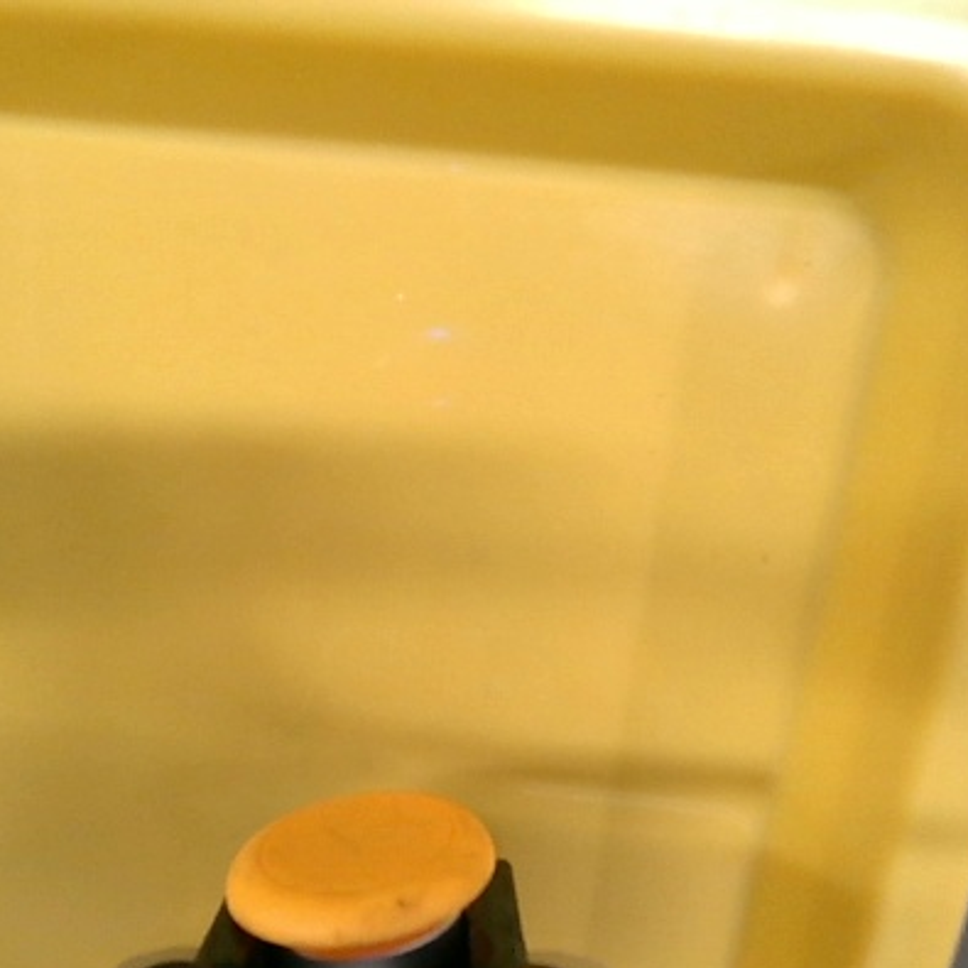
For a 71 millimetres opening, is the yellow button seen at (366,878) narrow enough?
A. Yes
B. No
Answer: A.
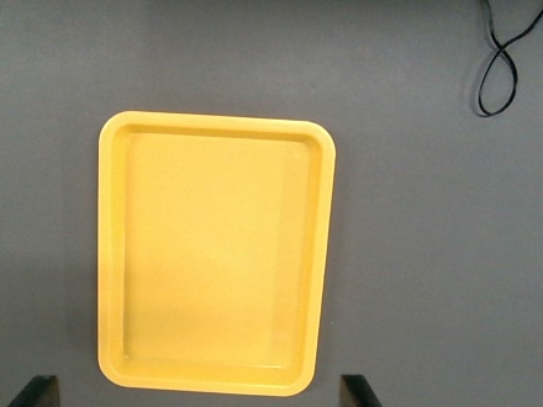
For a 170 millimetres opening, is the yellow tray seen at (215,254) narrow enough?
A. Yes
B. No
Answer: B.
